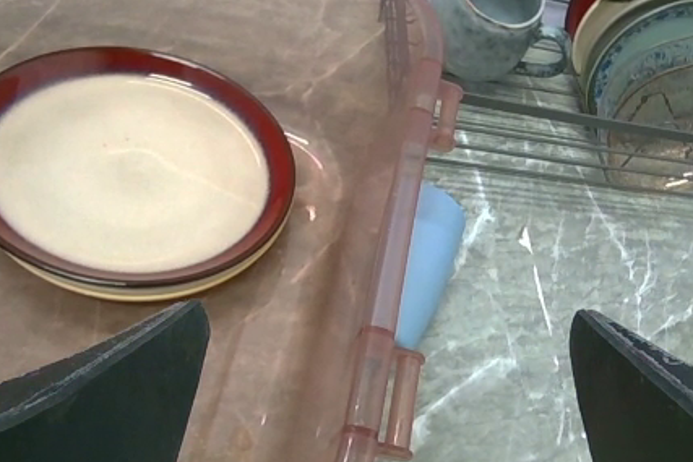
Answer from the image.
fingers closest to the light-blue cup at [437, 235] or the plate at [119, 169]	The light-blue cup
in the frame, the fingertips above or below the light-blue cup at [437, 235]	Below
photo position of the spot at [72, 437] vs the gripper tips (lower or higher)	Lower
